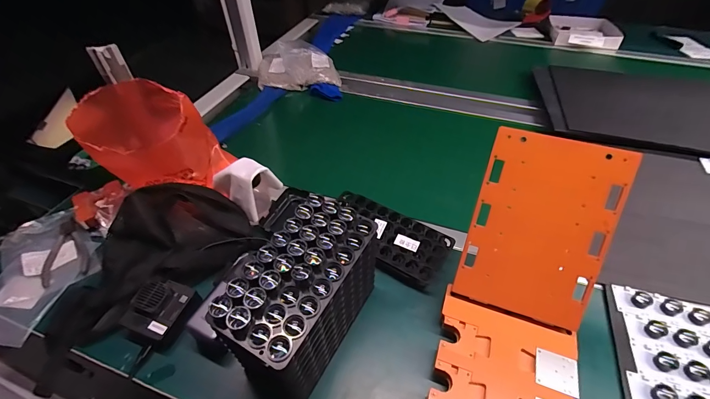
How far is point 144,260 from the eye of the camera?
497mm

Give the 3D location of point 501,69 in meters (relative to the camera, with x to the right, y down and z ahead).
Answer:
(0.489, -0.434, 1.110)

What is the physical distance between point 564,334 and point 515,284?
0.087 metres

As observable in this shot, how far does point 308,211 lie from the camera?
1.338 ft

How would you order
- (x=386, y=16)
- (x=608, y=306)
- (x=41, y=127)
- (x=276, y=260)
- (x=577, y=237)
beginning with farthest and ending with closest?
(x=386, y=16)
(x=41, y=127)
(x=608, y=306)
(x=577, y=237)
(x=276, y=260)

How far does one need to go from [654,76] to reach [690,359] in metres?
0.870

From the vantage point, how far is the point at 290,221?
1.298ft

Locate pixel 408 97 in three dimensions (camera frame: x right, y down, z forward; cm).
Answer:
(14.8, -28.2, 91.7)

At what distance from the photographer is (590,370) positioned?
434 millimetres

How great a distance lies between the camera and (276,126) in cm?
104.5

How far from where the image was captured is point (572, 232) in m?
0.415

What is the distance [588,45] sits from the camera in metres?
1.023

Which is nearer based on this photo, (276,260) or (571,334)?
(276,260)

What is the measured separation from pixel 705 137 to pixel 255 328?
100.9 cm

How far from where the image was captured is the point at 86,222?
57.4 centimetres

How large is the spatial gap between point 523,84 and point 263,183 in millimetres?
947

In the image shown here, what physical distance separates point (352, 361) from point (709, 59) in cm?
136.5

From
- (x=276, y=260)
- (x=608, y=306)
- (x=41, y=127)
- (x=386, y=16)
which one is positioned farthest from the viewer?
(x=386, y=16)

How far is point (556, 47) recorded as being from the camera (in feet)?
3.490

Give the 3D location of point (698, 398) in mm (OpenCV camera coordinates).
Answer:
(407, 236, 394)

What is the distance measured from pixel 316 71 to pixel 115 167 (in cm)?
57.3

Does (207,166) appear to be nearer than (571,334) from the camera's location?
No
